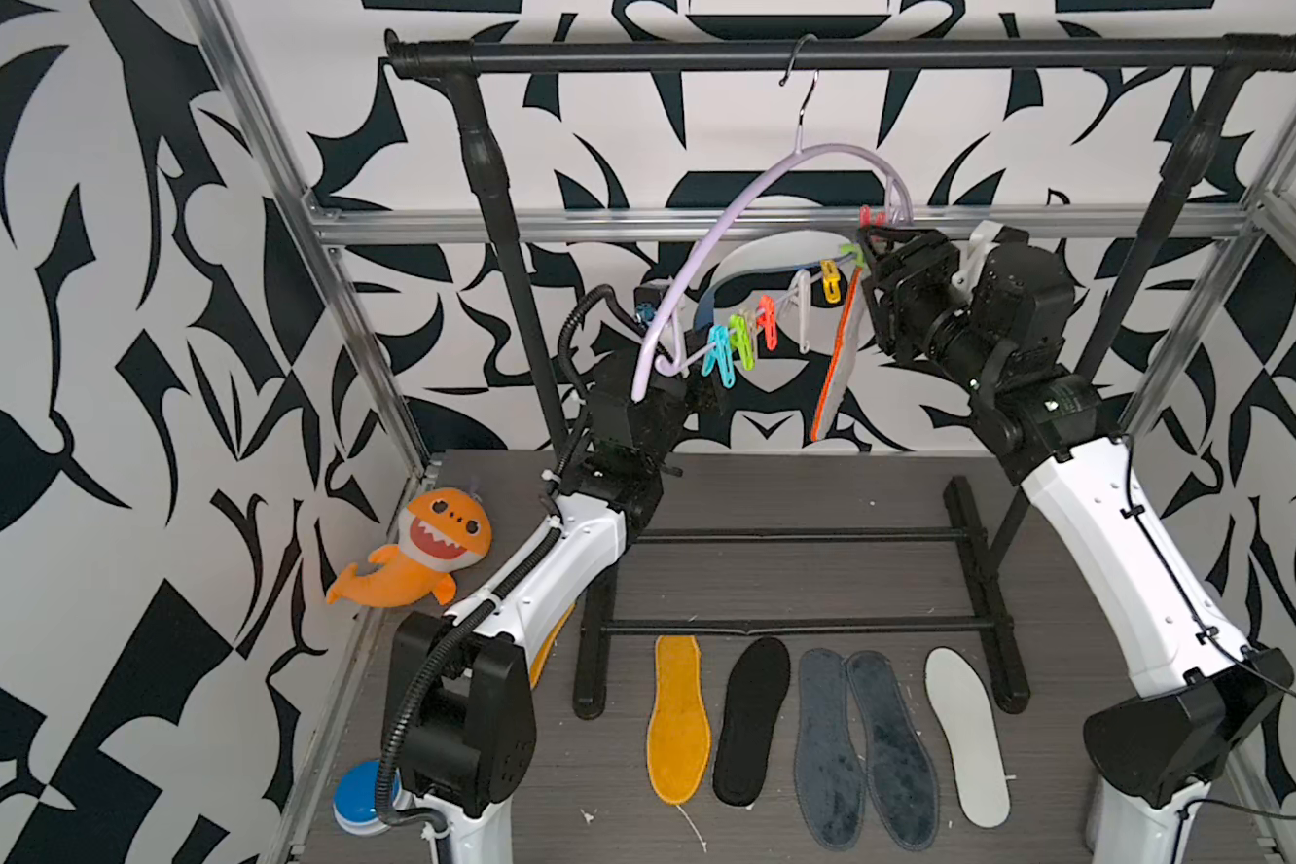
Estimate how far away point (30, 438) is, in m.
0.58
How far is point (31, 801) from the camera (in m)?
0.59
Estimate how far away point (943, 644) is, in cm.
100.8
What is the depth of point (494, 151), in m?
0.58
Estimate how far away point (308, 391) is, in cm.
96.8
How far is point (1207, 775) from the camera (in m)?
0.55
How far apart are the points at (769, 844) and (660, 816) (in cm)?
13.1
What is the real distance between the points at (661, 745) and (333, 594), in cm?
49.8
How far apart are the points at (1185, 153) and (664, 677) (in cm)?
77.1
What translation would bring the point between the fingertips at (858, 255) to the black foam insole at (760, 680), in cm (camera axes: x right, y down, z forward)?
-8.5, 46.0, 27.2
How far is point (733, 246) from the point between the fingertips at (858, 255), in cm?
14.8
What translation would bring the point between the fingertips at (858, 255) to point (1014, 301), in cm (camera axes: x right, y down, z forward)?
8.4, 9.9, -17.2
